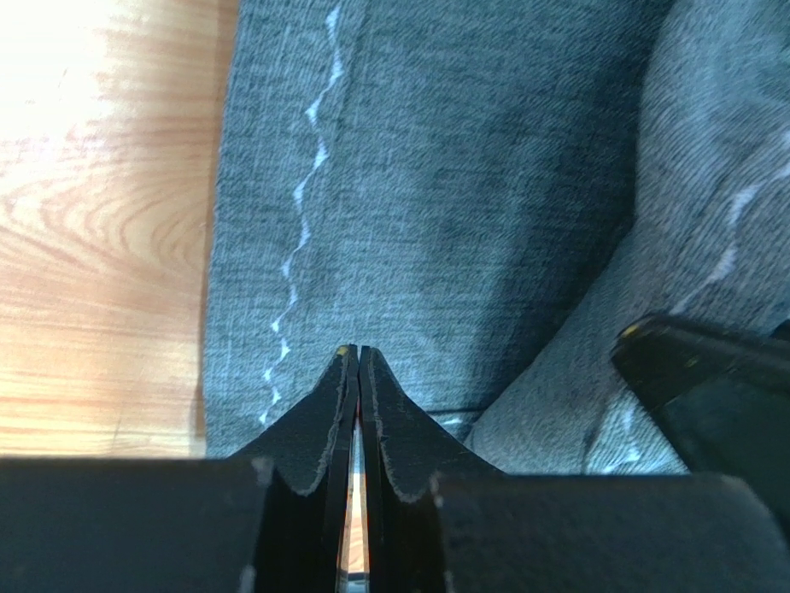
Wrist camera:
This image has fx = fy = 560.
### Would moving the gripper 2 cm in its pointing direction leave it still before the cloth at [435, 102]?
yep

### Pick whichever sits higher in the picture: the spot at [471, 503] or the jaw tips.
the jaw tips

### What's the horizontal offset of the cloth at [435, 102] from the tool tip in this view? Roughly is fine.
right: 2 cm

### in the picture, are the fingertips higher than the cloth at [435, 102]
nope

